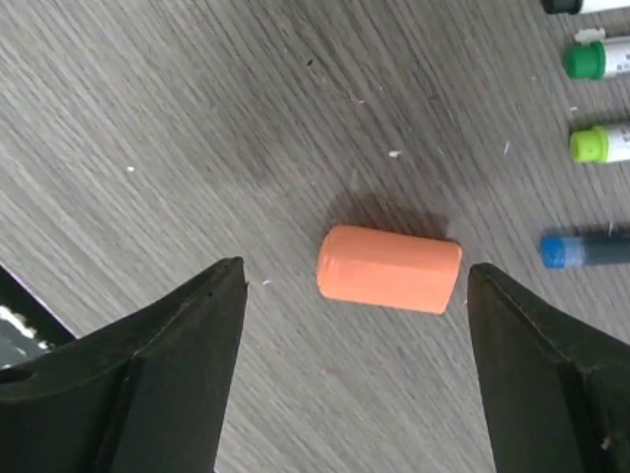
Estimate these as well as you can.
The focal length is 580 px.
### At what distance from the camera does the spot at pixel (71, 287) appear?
198 millimeters.

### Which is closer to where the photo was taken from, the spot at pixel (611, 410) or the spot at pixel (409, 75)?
The spot at pixel (611, 410).

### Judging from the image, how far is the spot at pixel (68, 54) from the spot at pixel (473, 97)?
111 millimeters.

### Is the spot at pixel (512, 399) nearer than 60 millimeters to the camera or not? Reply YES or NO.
NO.

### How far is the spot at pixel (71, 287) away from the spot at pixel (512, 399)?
149 millimeters.

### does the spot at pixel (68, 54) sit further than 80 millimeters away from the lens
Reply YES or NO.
YES.

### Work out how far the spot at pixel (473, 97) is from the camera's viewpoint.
158 millimeters.

